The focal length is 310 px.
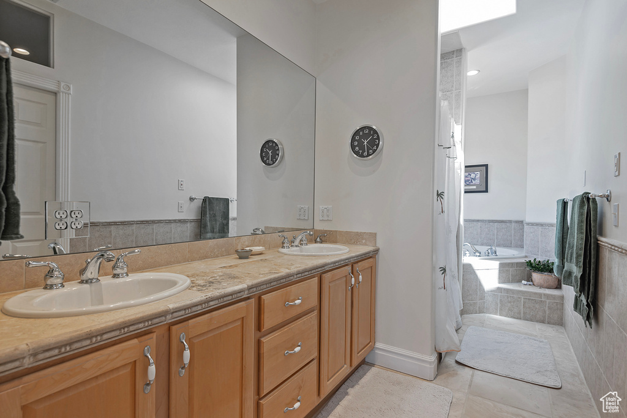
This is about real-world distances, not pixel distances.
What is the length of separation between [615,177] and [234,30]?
7.36 feet

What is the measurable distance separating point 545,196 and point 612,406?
9.24 ft

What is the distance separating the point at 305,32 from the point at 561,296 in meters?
3.42

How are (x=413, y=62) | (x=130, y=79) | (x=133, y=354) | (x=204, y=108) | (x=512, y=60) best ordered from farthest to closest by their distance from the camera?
1. (x=512, y=60)
2. (x=413, y=62)
3. (x=204, y=108)
4. (x=130, y=79)
5. (x=133, y=354)

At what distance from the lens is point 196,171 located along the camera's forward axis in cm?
165

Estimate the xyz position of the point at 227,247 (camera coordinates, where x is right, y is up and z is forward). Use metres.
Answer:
(-0.50, -0.22, 1.81)

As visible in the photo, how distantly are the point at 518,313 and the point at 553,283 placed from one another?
0.49 metres

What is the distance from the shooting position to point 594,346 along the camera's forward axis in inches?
73.5

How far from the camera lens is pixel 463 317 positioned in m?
3.28

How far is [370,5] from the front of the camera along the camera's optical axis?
233 centimetres

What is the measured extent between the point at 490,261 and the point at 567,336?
36.8 inches

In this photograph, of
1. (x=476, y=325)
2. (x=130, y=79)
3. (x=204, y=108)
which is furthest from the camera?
(x=476, y=325)

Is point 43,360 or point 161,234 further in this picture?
point 161,234

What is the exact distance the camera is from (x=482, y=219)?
15.6 feet

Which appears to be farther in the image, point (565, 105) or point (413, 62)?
point (565, 105)

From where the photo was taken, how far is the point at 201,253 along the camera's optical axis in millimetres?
1654

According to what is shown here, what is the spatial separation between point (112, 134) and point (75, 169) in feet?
0.66

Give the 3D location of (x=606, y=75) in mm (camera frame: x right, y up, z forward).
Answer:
(1734, 790, 1845)

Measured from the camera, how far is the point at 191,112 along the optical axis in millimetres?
1623

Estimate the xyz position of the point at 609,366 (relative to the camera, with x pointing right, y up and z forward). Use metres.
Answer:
(1.51, -0.80, 1.59)

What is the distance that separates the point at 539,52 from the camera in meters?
3.49

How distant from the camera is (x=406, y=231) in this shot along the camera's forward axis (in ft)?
7.16

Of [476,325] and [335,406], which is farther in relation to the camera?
[476,325]
